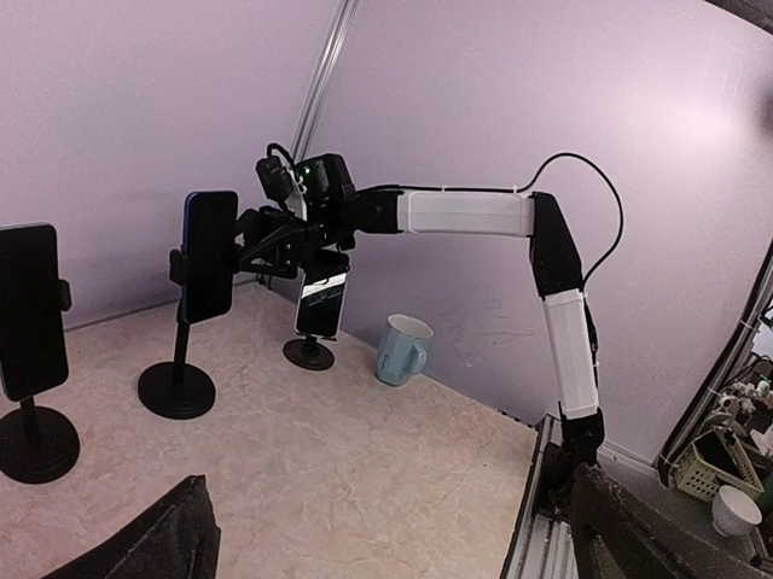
Where does the phone at column 33, row 355 sit laterally compared with the fingertips?
[a] 301 millimeters left [b] 301 millimeters right
[a] 301 millimeters left

I need the approach-axis distance from the fingertips to the phone at column 33, row 355.
[a] 159 millimeters [b] 285 millimeters [c] 89 millimeters
[a] 159 millimeters

